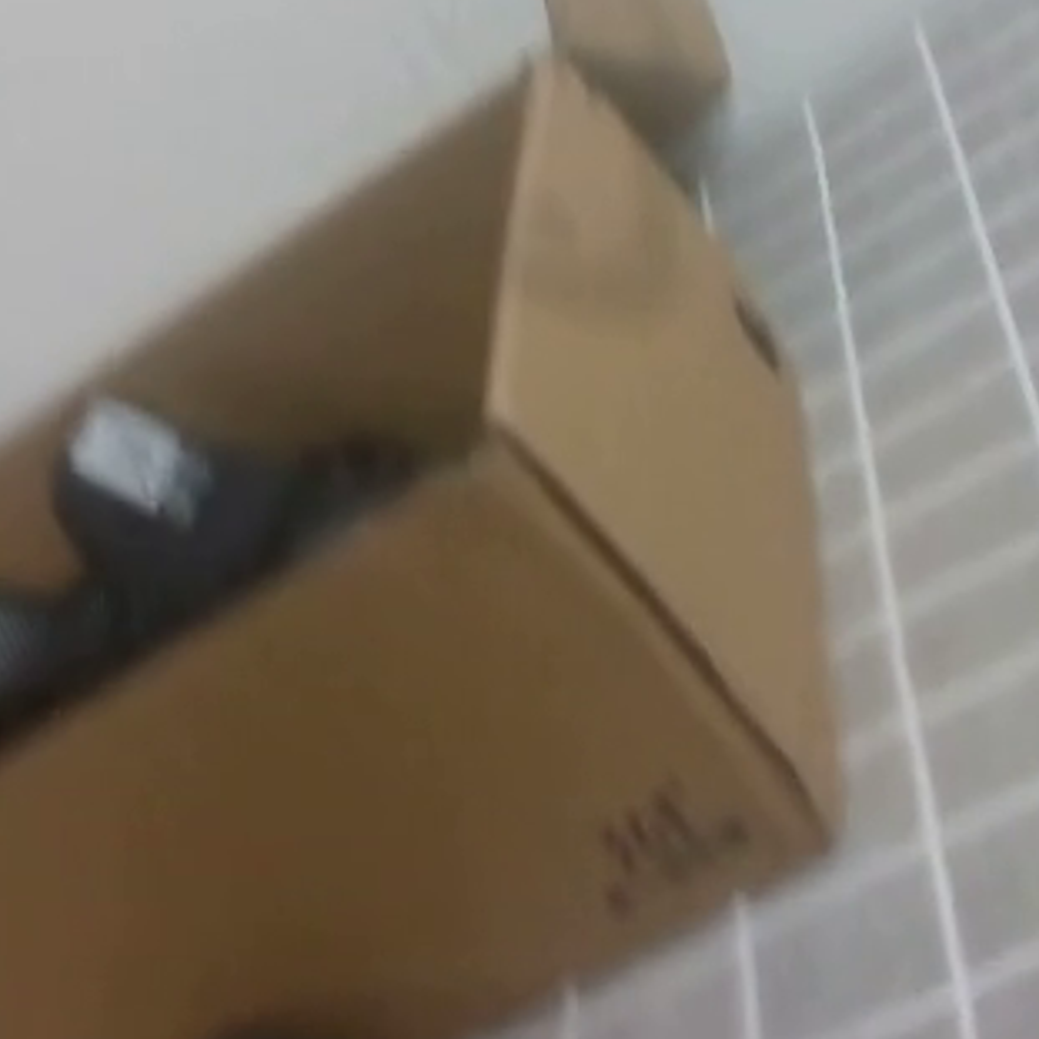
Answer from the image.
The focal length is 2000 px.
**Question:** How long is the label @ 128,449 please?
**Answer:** Around 42 mm

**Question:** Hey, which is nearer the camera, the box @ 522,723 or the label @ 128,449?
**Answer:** The box

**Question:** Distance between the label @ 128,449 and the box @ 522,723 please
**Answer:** Around 203 mm

